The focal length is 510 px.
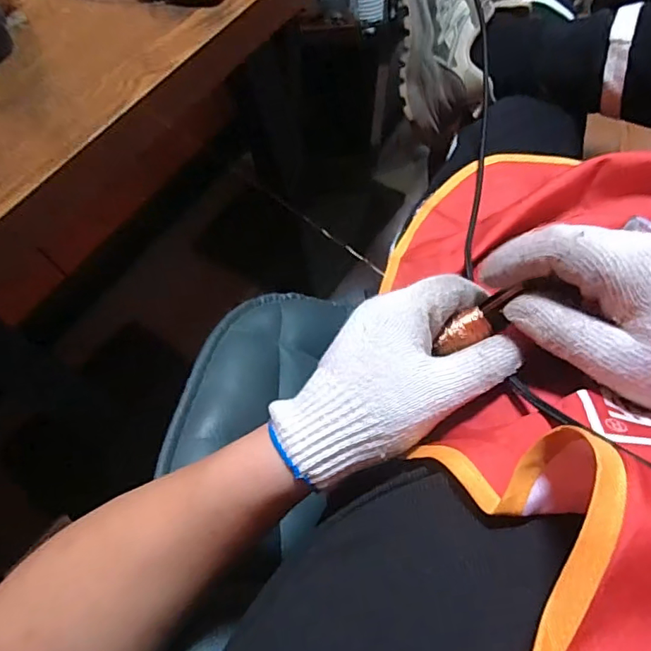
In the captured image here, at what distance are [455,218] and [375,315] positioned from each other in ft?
0.789

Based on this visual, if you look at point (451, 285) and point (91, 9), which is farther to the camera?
point (91, 9)

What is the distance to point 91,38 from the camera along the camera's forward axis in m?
0.508

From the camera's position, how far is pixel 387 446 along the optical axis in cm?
27.0

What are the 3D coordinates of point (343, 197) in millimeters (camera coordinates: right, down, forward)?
(44, -289, 1173)

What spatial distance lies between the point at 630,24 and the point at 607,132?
0.741 ft

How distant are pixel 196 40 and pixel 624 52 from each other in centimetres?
43.6

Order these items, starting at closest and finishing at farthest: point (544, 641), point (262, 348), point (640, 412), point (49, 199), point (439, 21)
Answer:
1. point (544, 641)
2. point (640, 412)
3. point (262, 348)
4. point (439, 21)
5. point (49, 199)

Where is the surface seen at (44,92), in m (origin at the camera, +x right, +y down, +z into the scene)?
(-0.243, -0.203, 0.472)

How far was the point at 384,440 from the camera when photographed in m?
0.269

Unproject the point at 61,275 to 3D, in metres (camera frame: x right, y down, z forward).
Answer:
(-0.581, -0.108, 1.182)

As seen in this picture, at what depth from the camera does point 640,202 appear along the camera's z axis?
447 mm

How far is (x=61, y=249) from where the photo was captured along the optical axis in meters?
1.176

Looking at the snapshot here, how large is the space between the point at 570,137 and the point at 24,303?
3.459 feet

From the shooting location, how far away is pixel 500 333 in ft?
0.943

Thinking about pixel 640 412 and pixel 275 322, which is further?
pixel 275 322

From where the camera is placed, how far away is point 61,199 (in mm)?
1161

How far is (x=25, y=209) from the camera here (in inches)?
43.25

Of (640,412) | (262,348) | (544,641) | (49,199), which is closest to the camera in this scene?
(544,641)

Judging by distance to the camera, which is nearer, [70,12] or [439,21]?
[70,12]

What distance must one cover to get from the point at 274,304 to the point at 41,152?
0.245 meters

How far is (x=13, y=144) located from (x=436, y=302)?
1.225 ft

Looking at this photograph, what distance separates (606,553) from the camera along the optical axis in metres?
0.151
